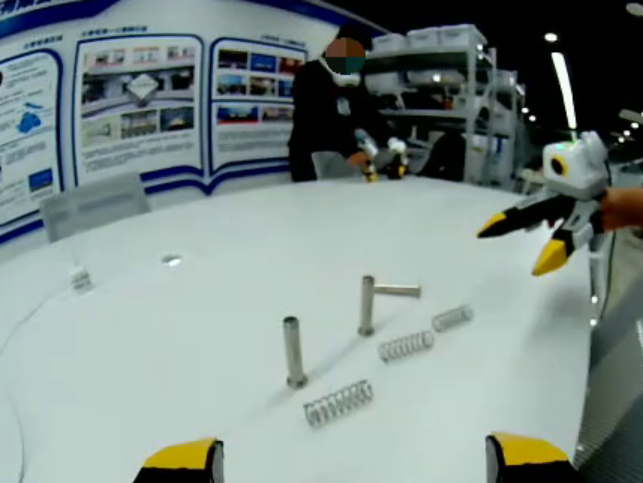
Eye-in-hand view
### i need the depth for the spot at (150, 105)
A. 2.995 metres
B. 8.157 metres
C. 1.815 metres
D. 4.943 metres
C. 1.815 metres

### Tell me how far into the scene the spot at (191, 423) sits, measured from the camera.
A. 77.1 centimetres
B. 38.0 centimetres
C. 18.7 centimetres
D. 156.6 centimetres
C. 18.7 centimetres

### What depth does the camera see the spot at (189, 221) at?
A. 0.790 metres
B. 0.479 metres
A. 0.790 metres

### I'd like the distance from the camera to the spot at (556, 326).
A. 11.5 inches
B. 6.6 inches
A. 11.5 inches

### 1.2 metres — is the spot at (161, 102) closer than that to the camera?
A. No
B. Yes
A. No

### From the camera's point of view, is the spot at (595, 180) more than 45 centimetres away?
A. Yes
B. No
B. No

